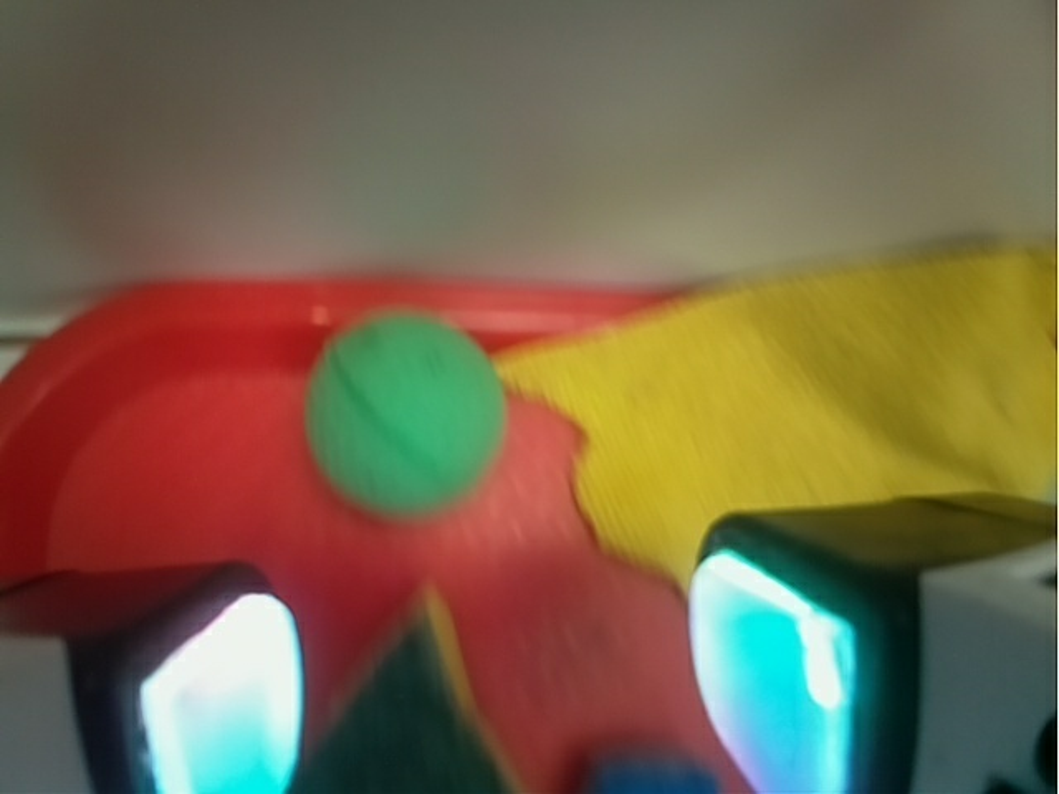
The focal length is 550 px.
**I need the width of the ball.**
About 3.8 centimetres

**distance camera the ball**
About 9.7 centimetres

